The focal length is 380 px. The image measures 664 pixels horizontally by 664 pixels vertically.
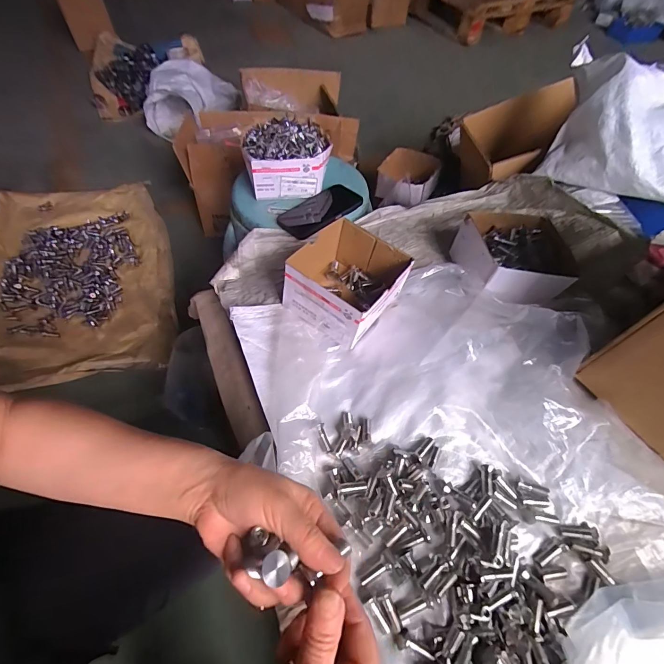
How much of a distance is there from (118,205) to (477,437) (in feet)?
4.198

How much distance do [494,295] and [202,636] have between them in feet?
2.364

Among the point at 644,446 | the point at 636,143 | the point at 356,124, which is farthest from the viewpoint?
the point at 356,124

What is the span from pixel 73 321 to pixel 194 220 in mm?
492

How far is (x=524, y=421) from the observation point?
482mm

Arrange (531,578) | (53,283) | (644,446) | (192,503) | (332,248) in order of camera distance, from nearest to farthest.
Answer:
(192,503) < (531,578) < (644,446) < (332,248) < (53,283)

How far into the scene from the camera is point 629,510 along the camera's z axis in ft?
1.403

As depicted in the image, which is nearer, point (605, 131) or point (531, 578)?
point (531, 578)

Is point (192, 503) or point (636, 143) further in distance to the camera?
point (636, 143)

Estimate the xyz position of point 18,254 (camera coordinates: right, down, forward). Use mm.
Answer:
(-918, -223, 1077)

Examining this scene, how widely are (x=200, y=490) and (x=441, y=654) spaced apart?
0.283m

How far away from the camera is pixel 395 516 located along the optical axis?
0.406 metres

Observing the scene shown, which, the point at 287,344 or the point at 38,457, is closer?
the point at 38,457

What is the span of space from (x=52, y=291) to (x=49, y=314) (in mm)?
76

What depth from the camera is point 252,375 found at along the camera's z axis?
480 millimetres

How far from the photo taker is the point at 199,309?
1.962ft

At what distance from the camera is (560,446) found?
17.49 inches

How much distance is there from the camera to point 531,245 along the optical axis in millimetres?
603

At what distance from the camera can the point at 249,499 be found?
0.794ft

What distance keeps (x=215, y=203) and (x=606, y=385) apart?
99.4cm

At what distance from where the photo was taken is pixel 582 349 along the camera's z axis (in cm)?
49.7

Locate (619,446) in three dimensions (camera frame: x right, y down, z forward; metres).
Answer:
(0.345, 0.140, 0.464)

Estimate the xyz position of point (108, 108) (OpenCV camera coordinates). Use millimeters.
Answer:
(-930, -918, 1582)
